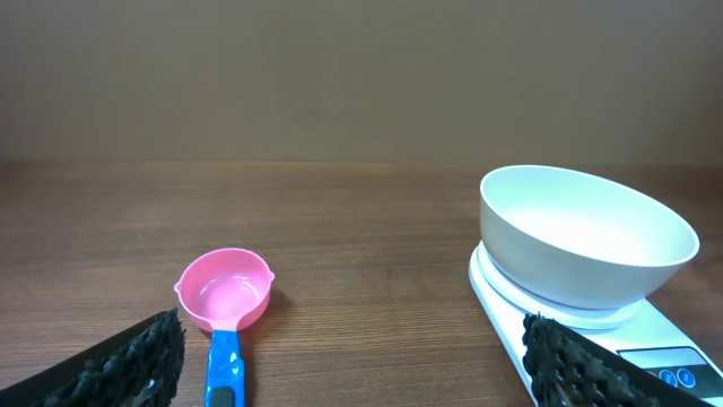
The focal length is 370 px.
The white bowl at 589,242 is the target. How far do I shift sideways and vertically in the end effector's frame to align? 229 mm to the right / 124 mm down
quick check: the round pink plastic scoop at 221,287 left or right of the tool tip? left
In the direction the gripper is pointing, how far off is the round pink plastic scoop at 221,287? 196 mm
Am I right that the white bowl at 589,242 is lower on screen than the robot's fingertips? no
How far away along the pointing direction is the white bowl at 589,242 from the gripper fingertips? 243 mm
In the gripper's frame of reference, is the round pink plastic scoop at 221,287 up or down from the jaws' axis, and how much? 143 mm down
